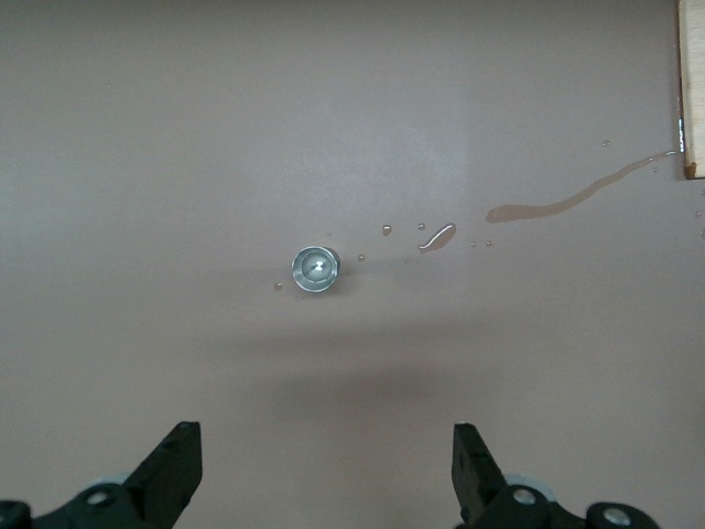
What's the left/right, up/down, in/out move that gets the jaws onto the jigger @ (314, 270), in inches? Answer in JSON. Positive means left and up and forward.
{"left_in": 1.7, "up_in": 1.0, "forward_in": 15.4}
